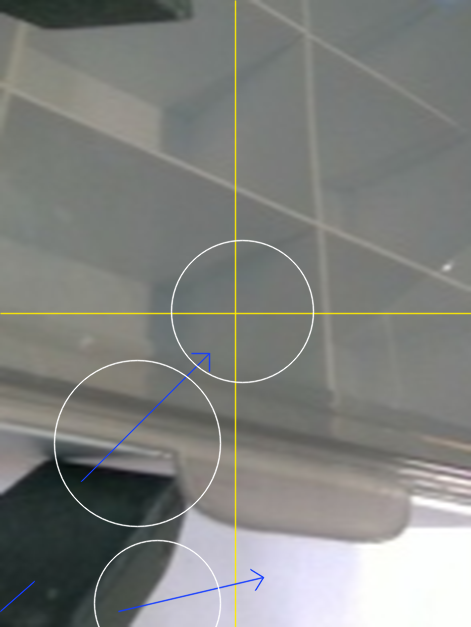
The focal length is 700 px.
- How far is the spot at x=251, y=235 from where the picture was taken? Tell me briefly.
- Looks like 15.6 centimeters.
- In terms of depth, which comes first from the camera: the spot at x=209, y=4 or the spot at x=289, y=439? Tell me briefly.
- The spot at x=289, y=439 is closest.
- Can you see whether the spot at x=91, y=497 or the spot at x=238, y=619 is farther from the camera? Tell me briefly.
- Farther: the spot at x=238, y=619
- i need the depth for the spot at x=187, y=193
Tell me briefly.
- I'd estimate 14.6 centimeters.
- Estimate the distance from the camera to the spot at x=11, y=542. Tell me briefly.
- That's 8.4 centimeters.
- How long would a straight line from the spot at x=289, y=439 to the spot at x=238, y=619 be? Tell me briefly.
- Approximately 9.8 centimeters.
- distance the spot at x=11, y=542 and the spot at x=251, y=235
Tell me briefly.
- My estimate is 8.9 centimeters.
